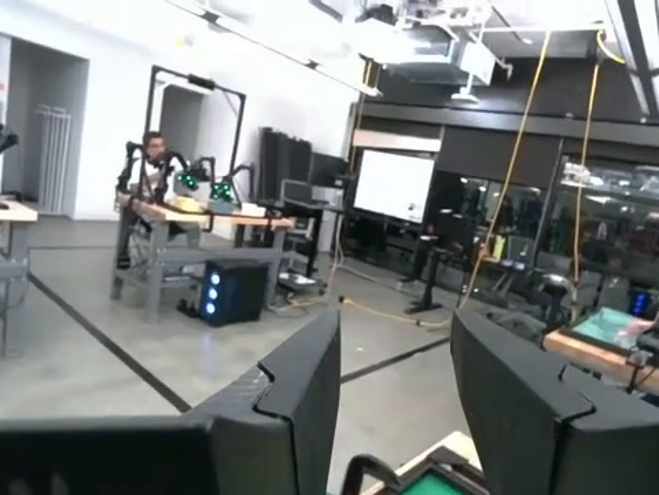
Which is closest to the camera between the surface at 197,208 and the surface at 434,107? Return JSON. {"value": "surface at 197,208"}
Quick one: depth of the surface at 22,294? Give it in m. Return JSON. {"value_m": 2.45}
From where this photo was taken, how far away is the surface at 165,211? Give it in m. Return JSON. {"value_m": 3.10}
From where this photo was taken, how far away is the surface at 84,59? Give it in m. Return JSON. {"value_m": 4.98}
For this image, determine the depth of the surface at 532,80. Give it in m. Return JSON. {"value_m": 4.75}
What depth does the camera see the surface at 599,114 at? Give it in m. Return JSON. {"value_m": 4.39}
